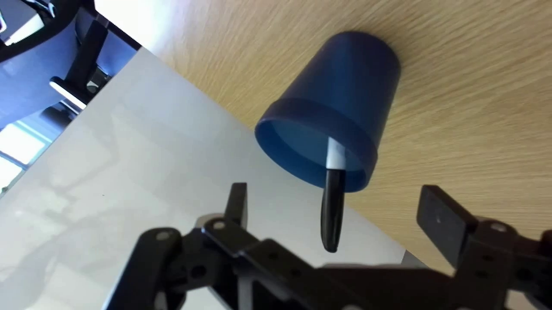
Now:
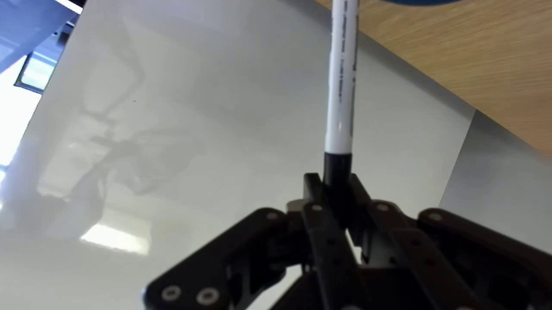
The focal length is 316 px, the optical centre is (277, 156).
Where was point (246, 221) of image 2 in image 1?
on the gripper
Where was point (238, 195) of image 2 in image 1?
hidden
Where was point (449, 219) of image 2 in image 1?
on the gripper
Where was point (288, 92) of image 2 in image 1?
hidden
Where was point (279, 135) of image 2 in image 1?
hidden
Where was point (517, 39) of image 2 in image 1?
[410, 198]
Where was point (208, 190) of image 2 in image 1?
hidden
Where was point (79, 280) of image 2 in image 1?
out of view
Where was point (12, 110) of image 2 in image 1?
out of view
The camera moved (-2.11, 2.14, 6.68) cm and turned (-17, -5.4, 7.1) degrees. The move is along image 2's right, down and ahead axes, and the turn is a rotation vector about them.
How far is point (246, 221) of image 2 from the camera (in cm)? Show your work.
Match in image 1: it moves with the camera, so can't triangulate
Estimated depth: about 11.6 cm
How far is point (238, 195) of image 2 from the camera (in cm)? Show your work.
Match in image 1: hidden, so can't triangulate
Estimated depth: about 51.5 cm
